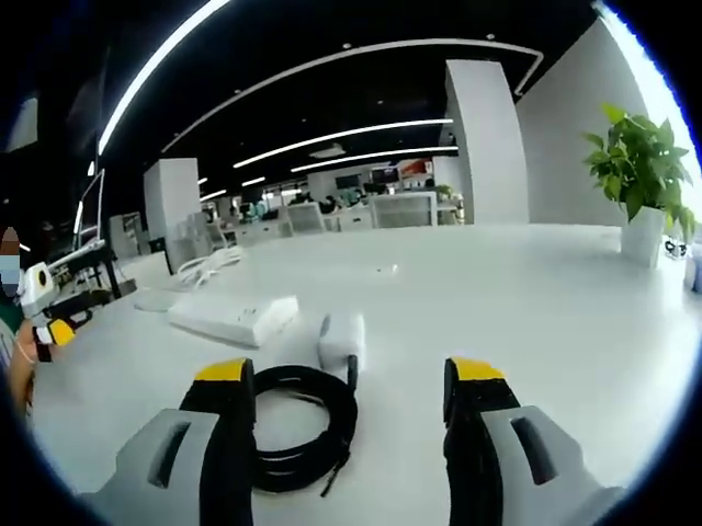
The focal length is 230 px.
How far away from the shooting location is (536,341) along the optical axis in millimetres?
168

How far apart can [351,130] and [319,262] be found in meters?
4.436

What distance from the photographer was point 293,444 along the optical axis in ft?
0.364

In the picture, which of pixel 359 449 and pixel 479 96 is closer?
pixel 359 449

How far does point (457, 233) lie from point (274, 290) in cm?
59.7

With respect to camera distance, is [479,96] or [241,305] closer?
[241,305]

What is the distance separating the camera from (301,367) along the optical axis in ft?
0.533

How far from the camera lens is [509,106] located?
68.02 inches

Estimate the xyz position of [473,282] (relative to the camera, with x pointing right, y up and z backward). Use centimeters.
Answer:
(19.7, -3.1, -33.1)

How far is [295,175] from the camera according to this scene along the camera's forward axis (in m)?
5.077

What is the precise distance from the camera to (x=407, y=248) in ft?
1.899

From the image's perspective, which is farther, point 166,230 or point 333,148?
point 333,148

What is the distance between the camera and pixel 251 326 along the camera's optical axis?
0.223m

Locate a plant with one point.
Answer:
(643, 164)

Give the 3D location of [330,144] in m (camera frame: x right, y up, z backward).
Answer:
(-0.420, 2.653, -4.701)

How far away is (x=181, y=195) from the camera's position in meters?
3.577

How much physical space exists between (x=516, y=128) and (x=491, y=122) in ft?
1.026

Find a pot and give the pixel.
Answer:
(643, 231)

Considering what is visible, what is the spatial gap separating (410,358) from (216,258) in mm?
560
